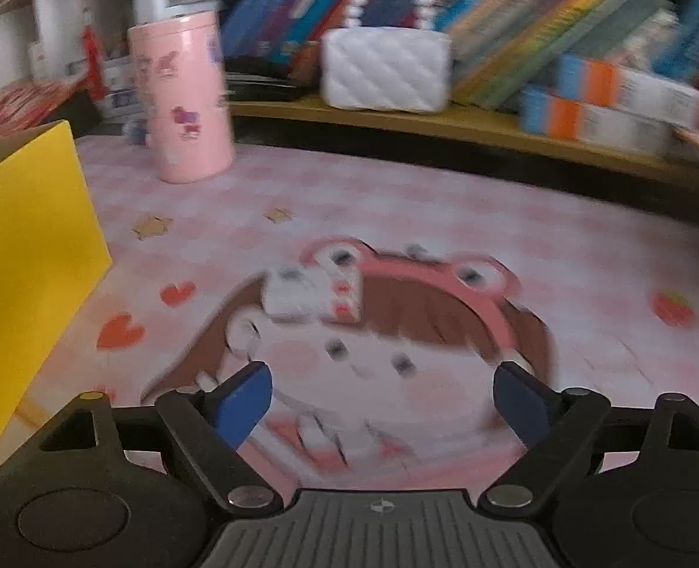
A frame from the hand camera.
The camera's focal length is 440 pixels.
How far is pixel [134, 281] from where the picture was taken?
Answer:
28.8 cm
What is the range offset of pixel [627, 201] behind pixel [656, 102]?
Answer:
5.0 cm
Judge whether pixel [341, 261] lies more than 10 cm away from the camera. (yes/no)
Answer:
yes
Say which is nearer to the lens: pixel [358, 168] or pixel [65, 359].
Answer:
pixel [65, 359]
